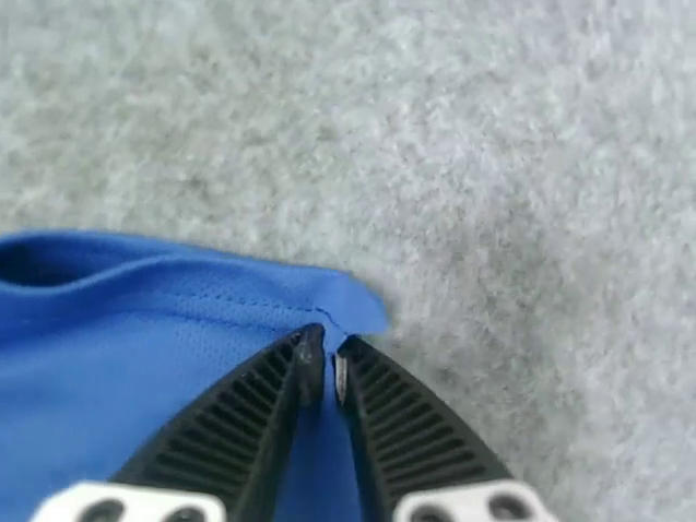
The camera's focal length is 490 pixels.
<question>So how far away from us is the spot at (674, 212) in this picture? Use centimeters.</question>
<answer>It's roughly 16.8 cm from the lens.</answer>
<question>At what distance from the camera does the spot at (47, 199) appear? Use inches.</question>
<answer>The spot at (47, 199) sits about 5.0 in away.</answer>
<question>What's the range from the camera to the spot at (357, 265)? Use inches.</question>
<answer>About 5.6 in.</answer>
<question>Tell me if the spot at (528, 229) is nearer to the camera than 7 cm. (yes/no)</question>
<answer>no</answer>
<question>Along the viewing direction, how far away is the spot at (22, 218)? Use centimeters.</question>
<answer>Maybe 12.6 cm.</answer>
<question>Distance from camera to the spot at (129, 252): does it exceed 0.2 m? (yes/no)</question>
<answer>no</answer>
